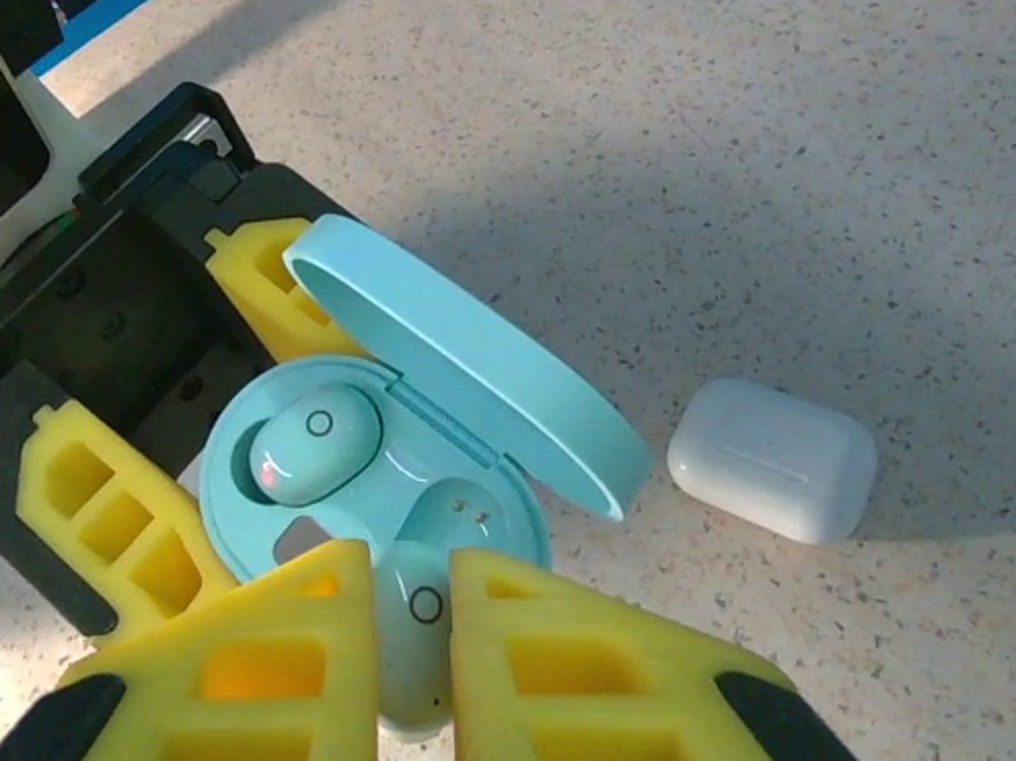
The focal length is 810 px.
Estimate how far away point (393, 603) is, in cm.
9.3
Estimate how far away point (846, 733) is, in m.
0.226
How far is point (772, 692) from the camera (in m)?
0.060
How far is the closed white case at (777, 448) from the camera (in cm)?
26.6
